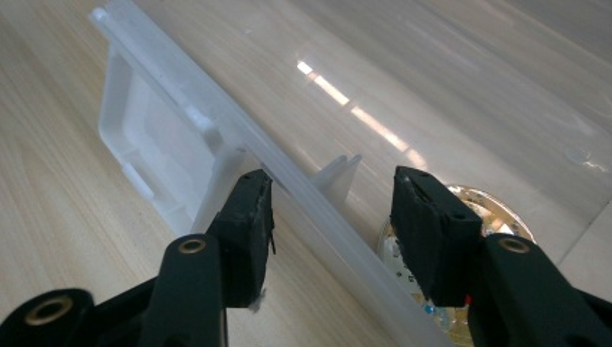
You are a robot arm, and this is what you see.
3D dist the latch near x=152, y=145 to the spot at x=485, y=207 (cm): 18.1
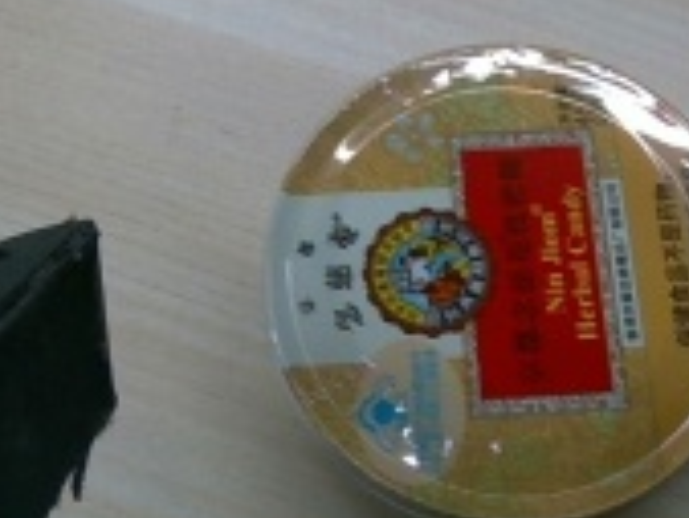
3D dist the round candy tin near x=515, y=283 to the spot at x=552, y=22 (cm): 6.2
